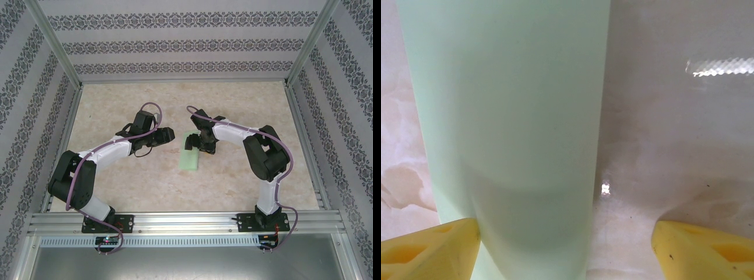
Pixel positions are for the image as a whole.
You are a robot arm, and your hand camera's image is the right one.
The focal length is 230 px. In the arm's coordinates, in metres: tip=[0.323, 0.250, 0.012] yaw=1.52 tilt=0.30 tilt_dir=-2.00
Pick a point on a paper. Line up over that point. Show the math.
Paper: at (509, 116)
Going straight down, the gripper lands at: (569, 229)
Offset right in the image ≈ -0.017 m
Offset up in the image ≈ 0.048 m
Image right, in the arm's axes = (cos(yaw), sin(yaw)) = (cos(1.52), sin(1.52)) = (0.051, 0.999)
Image up, in the arm's axes = (-sin(yaw), cos(yaw)) = (-0.999, 0.051)
Move = offset right × image right + offset up × image up = -0.017 × (0.051, 0.999) + 0.048 × (-0.999, 0.051) = (-0.049, -0.015) m
Goal = tip + move = (0.323, 0.250) + (-0.049, -0.015) = (0.274, 0.235) m
Distance to move = √((-0.049)² + (-0.015)²) = 0.051 m
Lined up before the move (within 0.02 m)? 0.051 ≥ 0.02, so no
